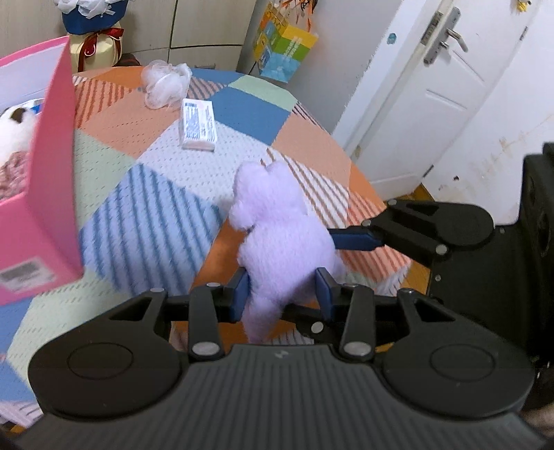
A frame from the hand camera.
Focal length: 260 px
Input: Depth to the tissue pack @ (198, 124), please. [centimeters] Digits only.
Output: 28.2
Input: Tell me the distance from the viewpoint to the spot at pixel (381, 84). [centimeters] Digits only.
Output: 64.9
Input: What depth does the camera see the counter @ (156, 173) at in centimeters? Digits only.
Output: 25.1
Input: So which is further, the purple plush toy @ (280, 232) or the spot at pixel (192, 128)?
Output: spot at pixel (192, 128)
